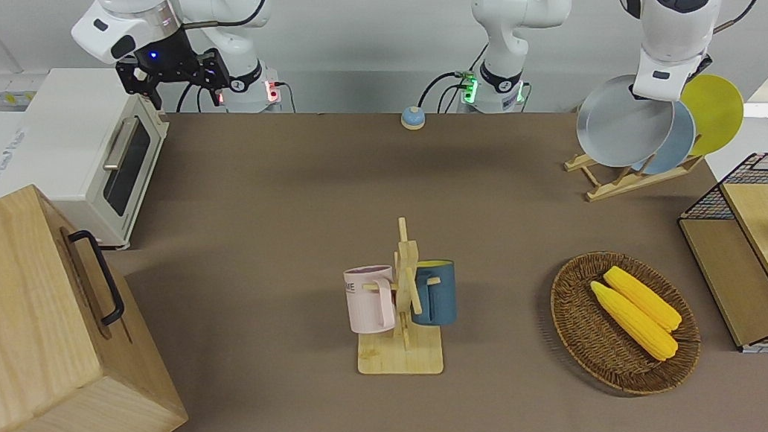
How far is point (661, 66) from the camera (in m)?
0.68
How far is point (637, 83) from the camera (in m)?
0.71
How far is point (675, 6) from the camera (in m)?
0.56
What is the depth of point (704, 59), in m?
0.77
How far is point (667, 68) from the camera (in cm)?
68.0
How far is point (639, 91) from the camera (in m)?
0.70
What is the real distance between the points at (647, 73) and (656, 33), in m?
0.09
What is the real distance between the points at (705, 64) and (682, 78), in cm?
15.4
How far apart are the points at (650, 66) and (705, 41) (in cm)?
7.3
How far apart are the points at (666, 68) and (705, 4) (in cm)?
13.5
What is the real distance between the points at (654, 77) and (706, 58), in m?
0.16
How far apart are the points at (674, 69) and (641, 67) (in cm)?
4.5
